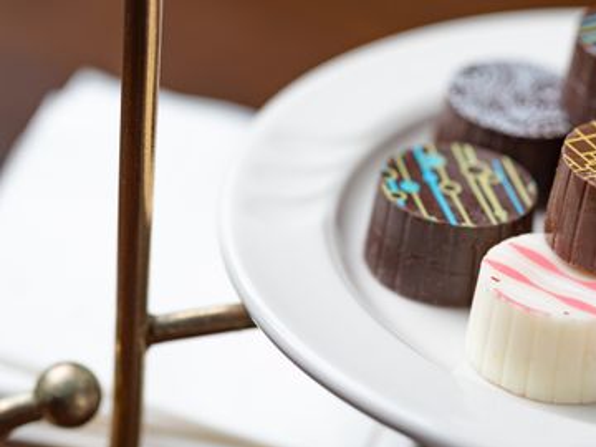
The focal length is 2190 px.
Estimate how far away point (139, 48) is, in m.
0.37
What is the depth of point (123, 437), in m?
0.41
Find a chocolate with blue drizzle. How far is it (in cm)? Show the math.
Location: (444, 219)
Endpoints: (379, 280), (509, 158)
Span in the image = √((509 − 379)² + (280 − 158)²) = 178 px
Actual span ≈ 3.2 cm
Distance = focal length × actual span ÷ span in the image = 2190 × 3.2 ÷ 178 = 39.4 cm
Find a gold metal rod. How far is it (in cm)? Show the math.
Location: (197, 323)
Endpoints: (149, 330), (249, 315)
Span in the image = √((249 − 149)² + (330 − 315)²) = 101 px
Actual span ≈ 1.8 cm
Distance = focal length × actual span ÷ span in the image = 2190 × 1.8 ÷ 101 = 39.0 cm
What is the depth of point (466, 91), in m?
0.44
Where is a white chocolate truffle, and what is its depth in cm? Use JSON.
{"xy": [553, 326], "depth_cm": 36.3}
